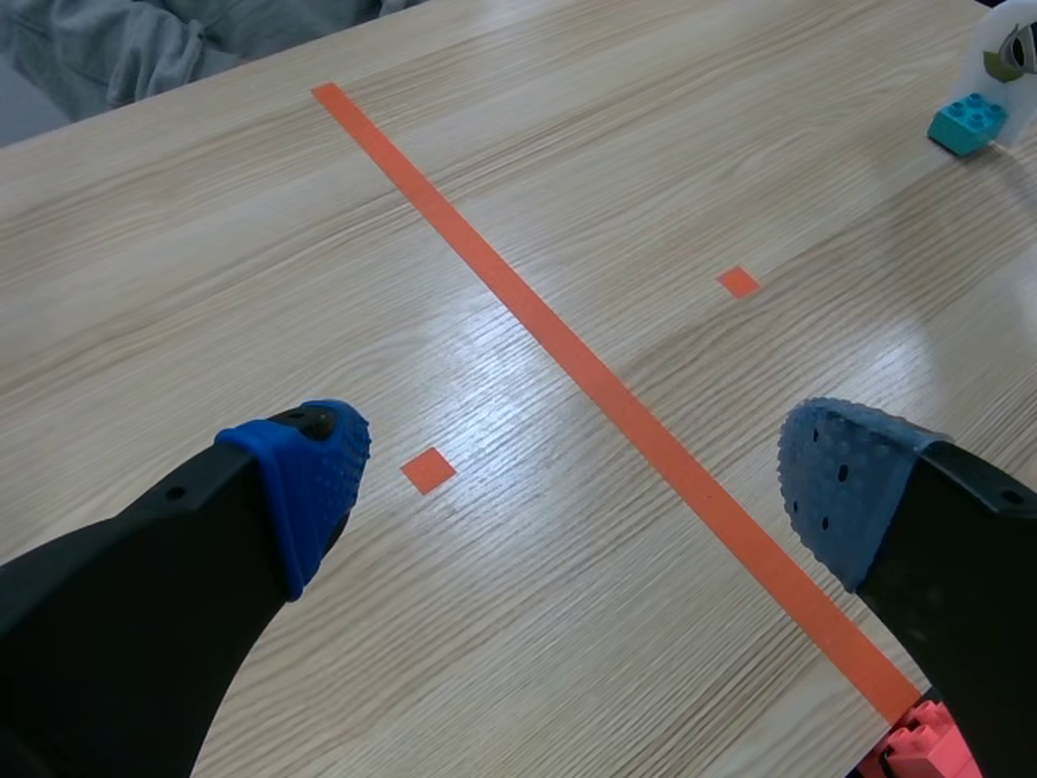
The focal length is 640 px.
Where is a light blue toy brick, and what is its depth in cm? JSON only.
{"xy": [969, 122], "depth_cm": 43.5}
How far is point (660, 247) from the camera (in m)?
0.400
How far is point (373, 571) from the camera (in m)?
0.291
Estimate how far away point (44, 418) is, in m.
0.332
